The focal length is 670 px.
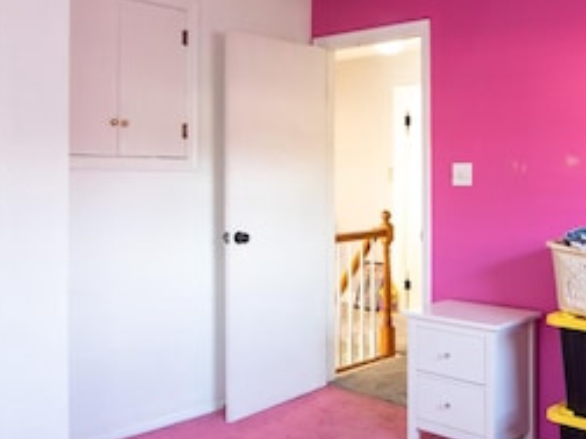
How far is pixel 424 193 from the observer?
11.8 ft

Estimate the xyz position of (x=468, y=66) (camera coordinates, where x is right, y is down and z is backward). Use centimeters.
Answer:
(92, -80, -333)

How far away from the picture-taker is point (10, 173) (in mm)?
2692

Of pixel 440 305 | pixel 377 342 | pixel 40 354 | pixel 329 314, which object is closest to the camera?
pixel 40 354

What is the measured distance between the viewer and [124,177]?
3459 millimetres

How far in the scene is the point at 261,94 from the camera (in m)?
3.74

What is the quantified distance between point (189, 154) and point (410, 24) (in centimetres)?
139

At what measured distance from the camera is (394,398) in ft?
12.9

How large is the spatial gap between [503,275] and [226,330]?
1.48 m

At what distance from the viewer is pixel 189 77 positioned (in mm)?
3629

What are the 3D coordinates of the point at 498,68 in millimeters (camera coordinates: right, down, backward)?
(1041, -760, -3204)

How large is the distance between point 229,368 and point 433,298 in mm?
1135

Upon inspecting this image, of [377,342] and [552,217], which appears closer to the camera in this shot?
[552,217]

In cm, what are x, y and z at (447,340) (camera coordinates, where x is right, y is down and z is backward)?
(72, 55, -302)

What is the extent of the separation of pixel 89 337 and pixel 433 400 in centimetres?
165

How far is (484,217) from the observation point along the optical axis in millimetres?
3321

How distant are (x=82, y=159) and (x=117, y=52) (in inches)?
21.5

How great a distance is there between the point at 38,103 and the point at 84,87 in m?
0.59

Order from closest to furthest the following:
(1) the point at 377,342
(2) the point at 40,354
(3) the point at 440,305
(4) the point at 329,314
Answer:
(2) the point at 40,354
(3) the point at 440,305
(4) the point at 329,314
(1) the point at 377,342

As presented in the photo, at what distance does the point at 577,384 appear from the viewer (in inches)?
97.8

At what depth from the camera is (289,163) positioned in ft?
12.8

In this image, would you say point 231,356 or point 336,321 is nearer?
point 231,356

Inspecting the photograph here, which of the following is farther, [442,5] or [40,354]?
[442,5]
